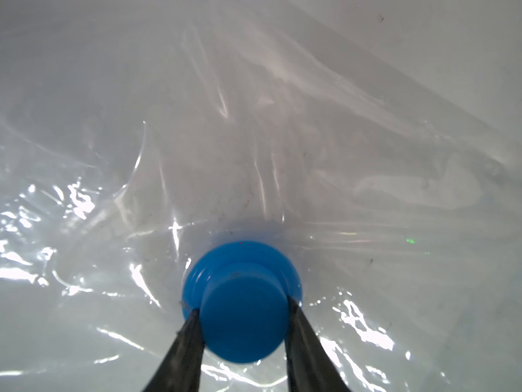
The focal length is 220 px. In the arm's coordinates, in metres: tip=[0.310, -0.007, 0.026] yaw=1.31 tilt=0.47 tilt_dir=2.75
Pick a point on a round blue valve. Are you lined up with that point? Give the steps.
Round blue valve: at (251, 325)
Going straight down, the gripper lands at: (243, 316)
Error right in the picture ≈ 0.002 m
Error up in the picture ≈ 0.004 m
Picture right, in the arm's axes = (cos(yaw), sin(yaw)) = (cos(1.31), sin(1.31)) = (0.258, 0.966)
Picture up, in the arm's axes = (-sin(yaw), cos(yaw)) = (-0.966, 0.258)
Move = error right × picture right + error up × picture up = 0.002 × (0.258, 0.966) + 0.004 × (-0.966, 0.258) = (-0.003, 0.003) m
Target = tip + move = (0.310, -0.007) + (-0.003, 0.003) = (0.307, -0.004) m
Length of the move = √((-0.003)² + 0.003²) = 0.004 m
Lined up (within 0.02 m)? 0.004 < 0.02, so yes
